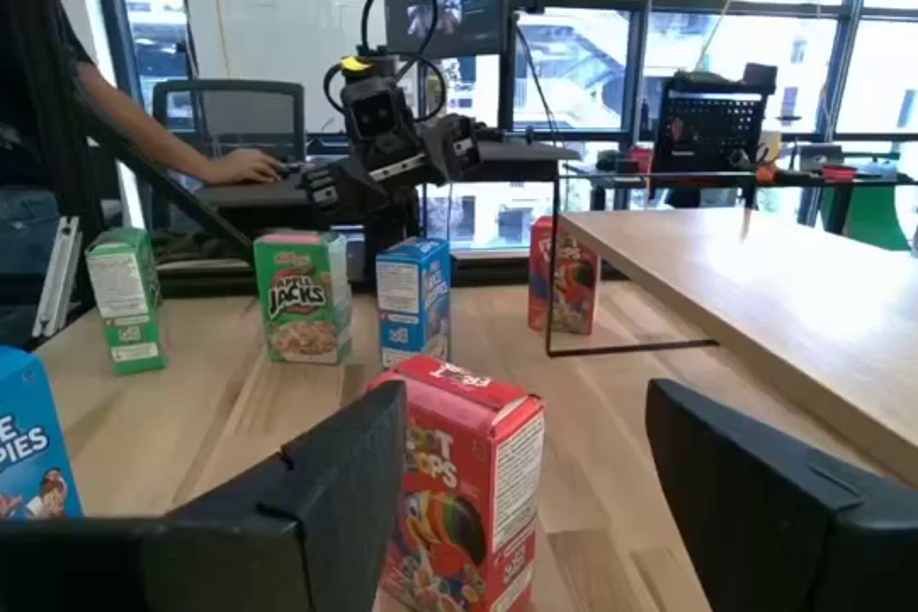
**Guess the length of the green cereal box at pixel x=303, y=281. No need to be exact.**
13 cm.

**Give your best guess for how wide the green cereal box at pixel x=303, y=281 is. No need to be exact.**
8 cm.

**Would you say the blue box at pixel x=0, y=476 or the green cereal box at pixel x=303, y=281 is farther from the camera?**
The green cereal box.

